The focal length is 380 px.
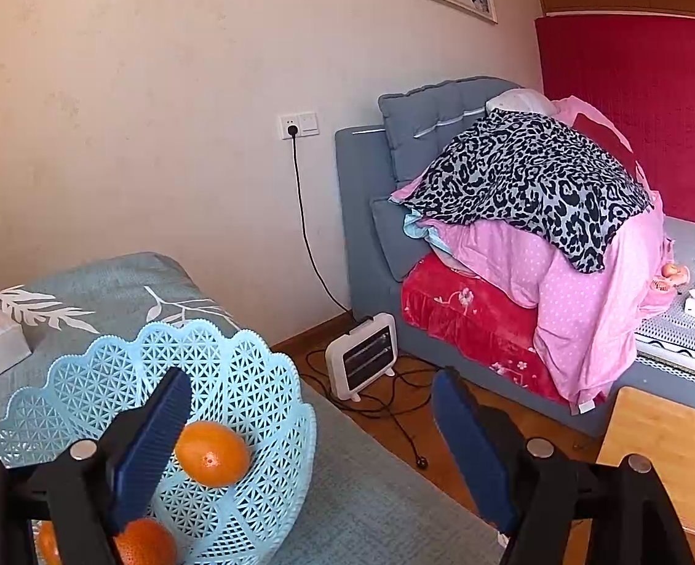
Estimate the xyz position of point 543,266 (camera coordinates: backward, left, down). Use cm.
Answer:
(-97.2, -55.7, -4.3)

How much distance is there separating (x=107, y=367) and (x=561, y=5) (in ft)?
13.642

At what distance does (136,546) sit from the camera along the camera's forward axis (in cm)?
11.6

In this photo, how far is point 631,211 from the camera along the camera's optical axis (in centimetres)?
81.7

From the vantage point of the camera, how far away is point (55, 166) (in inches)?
31.96

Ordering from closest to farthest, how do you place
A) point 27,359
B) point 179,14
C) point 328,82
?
point 27,359
point 179,14
point 328,82

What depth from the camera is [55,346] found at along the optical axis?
1.062 feet

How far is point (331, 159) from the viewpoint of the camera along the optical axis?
146.8 cm

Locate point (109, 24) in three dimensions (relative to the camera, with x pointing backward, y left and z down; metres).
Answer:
(-0.775, 0.697, -0.785)

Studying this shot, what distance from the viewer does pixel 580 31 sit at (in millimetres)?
2330

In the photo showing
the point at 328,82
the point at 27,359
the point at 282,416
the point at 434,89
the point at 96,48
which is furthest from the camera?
the point at 434,89

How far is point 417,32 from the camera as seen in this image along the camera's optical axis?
63.55 inches

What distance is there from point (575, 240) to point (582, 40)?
2.921 m

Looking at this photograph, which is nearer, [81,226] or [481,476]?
[481,476]

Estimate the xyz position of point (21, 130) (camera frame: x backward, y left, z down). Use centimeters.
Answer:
(-70.8, 90.8, -43.2)

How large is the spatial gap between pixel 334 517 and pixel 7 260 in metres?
1.161

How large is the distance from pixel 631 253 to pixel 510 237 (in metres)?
0.383

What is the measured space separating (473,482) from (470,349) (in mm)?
1238

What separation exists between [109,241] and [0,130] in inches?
20.13

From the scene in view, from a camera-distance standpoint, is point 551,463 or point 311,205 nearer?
point 551,463

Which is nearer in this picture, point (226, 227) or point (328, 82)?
point (226, 227)

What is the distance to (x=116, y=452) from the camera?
0.214 feet

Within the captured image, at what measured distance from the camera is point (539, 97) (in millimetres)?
1783
